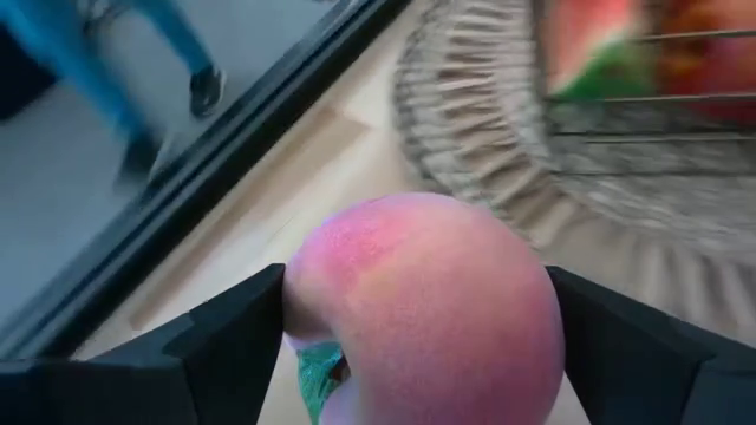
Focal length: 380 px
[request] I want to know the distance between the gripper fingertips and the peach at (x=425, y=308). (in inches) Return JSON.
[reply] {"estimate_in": 1.3}
